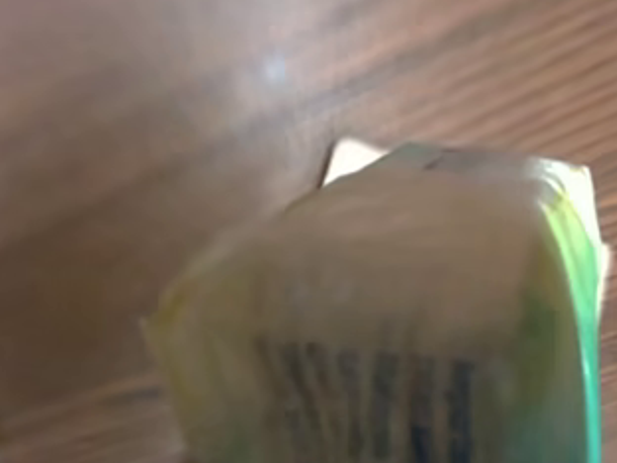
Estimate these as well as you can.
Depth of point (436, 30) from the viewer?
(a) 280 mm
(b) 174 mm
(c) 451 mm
a

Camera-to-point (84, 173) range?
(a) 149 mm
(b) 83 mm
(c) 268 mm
c

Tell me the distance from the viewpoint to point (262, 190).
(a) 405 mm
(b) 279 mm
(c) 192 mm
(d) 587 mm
b

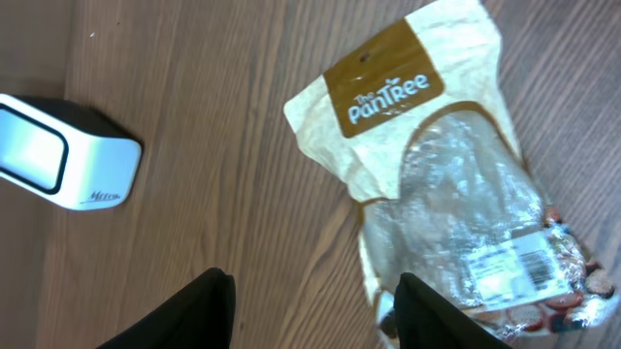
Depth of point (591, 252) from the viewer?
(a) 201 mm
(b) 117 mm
a

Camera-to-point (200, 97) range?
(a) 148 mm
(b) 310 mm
b

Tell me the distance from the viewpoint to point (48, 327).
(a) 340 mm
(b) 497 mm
b

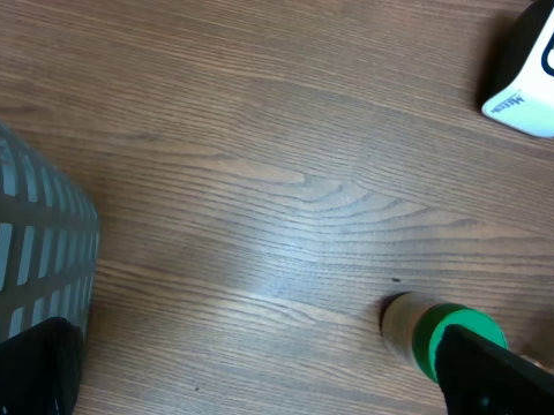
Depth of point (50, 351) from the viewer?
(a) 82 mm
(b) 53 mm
a

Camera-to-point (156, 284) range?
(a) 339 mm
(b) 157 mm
a

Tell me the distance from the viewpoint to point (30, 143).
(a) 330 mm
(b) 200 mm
a

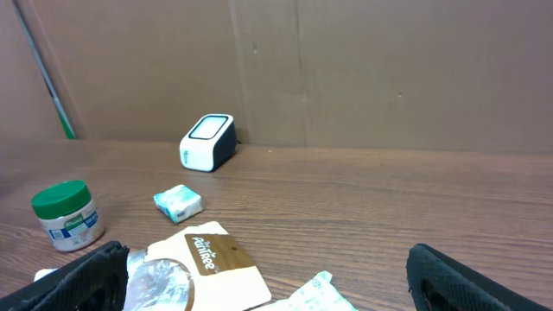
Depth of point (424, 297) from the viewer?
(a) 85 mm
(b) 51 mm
a

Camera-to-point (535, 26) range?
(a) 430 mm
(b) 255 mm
a

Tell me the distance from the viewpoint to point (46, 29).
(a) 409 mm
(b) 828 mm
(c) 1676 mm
b

